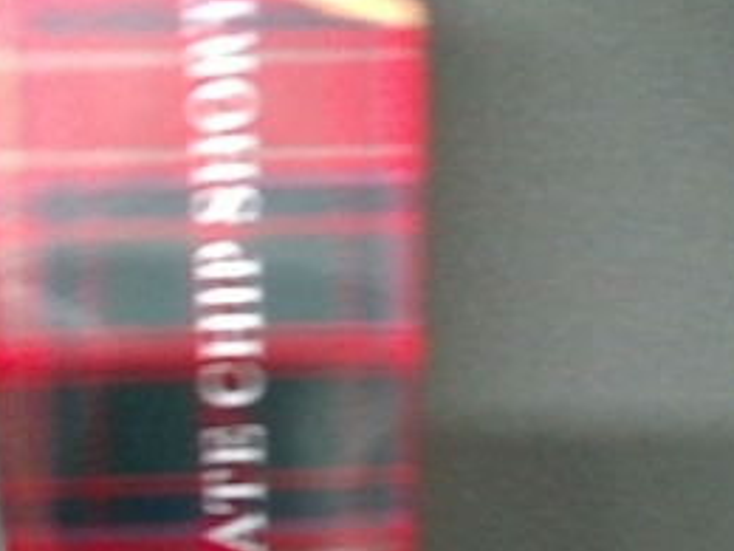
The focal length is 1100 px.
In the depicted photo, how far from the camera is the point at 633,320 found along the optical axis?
17.9 cm

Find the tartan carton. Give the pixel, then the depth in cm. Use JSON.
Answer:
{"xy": [213, 473], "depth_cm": 8.3}

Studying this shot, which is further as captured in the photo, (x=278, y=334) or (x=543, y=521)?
(x=543, y=521)

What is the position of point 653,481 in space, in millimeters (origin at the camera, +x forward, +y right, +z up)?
(178, 47, -34)

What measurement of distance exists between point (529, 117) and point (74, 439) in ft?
0.376

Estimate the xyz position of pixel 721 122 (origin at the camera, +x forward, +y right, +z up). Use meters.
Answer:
(0.181, 0.056, 0.024)

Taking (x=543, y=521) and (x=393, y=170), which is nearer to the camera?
(x=393, y=170)

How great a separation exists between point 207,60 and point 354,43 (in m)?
0.011

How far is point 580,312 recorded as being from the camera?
179 millimetres

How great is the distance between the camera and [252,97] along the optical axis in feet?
0.272

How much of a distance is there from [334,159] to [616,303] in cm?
10.4

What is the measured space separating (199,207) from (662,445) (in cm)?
11.9

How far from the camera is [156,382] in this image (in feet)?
0.269

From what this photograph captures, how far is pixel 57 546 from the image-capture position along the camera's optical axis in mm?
83

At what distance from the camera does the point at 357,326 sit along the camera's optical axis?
86mm

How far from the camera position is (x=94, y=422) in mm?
82

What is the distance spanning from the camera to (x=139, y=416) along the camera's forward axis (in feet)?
0.269
